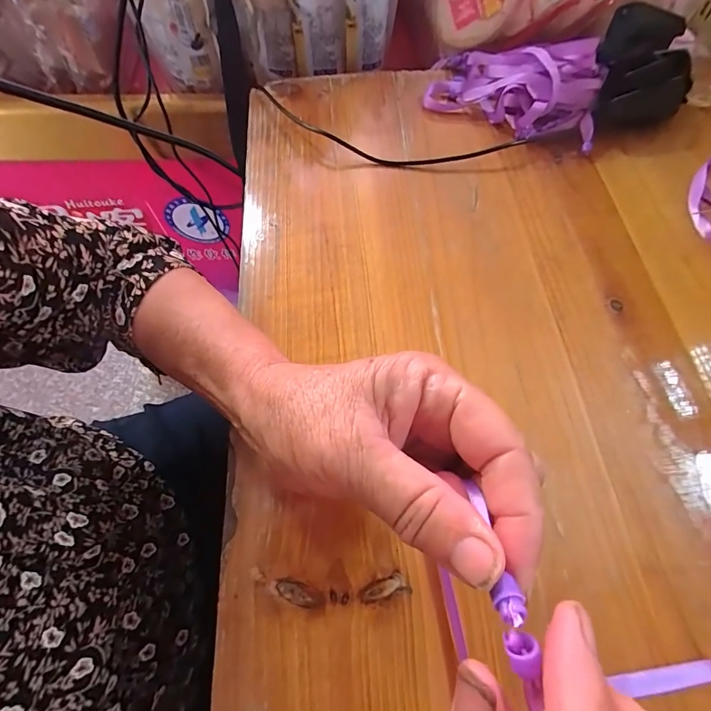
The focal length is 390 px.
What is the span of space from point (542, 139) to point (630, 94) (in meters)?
0.077

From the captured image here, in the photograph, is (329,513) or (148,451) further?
(148,451)

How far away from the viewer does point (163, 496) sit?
1.150 ft

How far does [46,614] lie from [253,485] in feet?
0.470

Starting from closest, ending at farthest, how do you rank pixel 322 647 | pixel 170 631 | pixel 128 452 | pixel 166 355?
pixel 322 647 < pixel 166 355 < pixel 170 631 < pixel 128 452

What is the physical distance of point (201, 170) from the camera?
0.532m

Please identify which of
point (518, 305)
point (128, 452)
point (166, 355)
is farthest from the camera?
point (128, 452)

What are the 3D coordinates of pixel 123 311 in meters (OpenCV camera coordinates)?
(-0.143, -0.027, 0.244)

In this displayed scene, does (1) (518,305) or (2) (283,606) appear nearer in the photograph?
(2) (283,606)

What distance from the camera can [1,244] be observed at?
8.00 inches

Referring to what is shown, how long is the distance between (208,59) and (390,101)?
0.210 meters

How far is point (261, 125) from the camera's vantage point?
14.97 inches

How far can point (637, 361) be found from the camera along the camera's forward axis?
0.253 metres

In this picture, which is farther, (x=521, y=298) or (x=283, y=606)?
(x=521, y=298)

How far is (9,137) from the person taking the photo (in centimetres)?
47.9

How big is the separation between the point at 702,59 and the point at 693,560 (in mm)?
516

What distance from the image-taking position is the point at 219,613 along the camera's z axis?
0.679 ft

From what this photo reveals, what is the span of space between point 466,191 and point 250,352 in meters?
0.249

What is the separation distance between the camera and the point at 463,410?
0.132 m

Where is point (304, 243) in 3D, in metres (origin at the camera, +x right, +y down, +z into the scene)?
(-0.040, -0.089, 0.309)

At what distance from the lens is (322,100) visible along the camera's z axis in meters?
0.385

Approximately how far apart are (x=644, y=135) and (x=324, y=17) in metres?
0.335

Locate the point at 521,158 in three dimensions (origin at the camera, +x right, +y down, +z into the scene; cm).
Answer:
(14.7, -17.4, 34.1)
